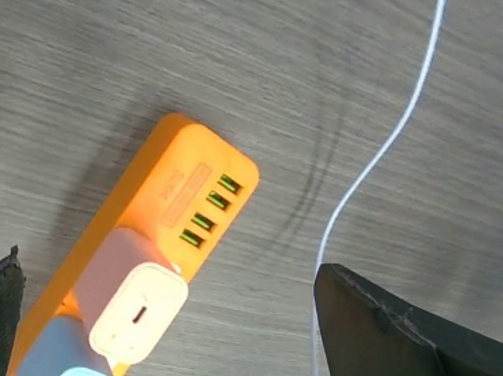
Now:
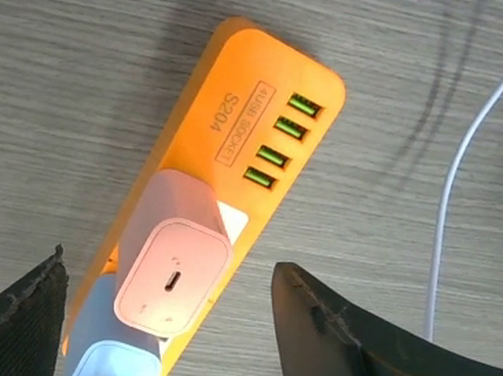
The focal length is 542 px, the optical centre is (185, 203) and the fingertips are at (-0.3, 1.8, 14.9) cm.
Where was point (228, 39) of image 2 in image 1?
[180, 129]
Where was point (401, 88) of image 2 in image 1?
[288, 177]
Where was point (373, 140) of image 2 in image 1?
[266, 215]
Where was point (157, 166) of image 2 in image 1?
[113, 225]
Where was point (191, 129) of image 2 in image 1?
[145, 196]
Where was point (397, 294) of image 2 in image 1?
[277, 340]
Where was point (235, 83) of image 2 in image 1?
[182, 162]
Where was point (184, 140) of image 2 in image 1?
[139, 204]
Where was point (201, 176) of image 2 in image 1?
[148, 234]
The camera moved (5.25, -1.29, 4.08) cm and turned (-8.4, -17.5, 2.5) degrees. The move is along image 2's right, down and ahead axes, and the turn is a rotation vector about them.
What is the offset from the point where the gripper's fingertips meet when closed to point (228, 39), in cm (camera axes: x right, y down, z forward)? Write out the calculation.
Match in image 1: (180, 129)
Lens distortion: small
With the camera's turn undone = (180, 129) rotated by (8.4, 17.5, -2.5) degrees = (348, 36)
Disparity in x = 348 - 228 = 120 px
Pixels from centre = 348 - 185 = 163 px
Depth = (focal length · move right - pixels from centre · move ahead) / disparity = (542 · 5.25 - 163 · 4.08) / 120 = (2845.5 - 665.04) / 120 = 2180.46 / 120 = 18.2 cm
Right of the camera = (x - centre x) · depth / focal length = (228 - 185) · 18.2 / 542 = 1.4 cm
Down from the camera = (y - centre y) · depth / focal length = (39 - 203) · 18.2 / 542 = -5.5 cm
From the fingertips = (right, down, depth) - fingertips = (1.4, -5.5, 18.2) - (-0.3, 1.8, 14.9) = (1.7, -7.3, 3.3) cm
Would closing now pinch that exact spot? no
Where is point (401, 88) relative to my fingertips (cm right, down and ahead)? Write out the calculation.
Match in image 1: (288, 177)
Lens distortion: small
With the camera's turn undone = (288, 177) rotated by (8.4, 17.5, -2.5) degrees = (477, 79)
Disparity in x = 477 - 401 = 76 px
Pixels from centre = 477 - 185 = 292 px
Depth = (focal length · move right - pixels from centre · move ahead) / disparity = (542 · 5.25 - 292 · 4.08) / 76 = (2845.5 - 1191.36) / 76 = 1654.14 / 76 = 21.8 cm
Right of the camera = (x - centre x) · depth / focal length = (401 - 185) · 21.8 / 542 = 8.7 cm
Down from the camera = (y - centre y) · depth / focal length = (88 - 203) · 21.8 / 542 = -4.6 cm
From the fingertips = (right, down, depth) - fingertips = (8.7, -4.6, 21.8) - (-0.3, 1.8, 14.9) = (9.0, -6.4, 6.9) cm
Would closing now pinch that exact spot? no
